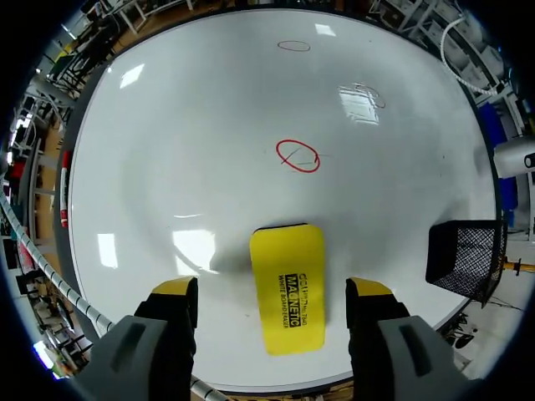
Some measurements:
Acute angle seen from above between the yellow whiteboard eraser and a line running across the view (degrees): 85 deg
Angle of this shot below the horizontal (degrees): 85 deg
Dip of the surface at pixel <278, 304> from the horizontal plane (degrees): 2 deg
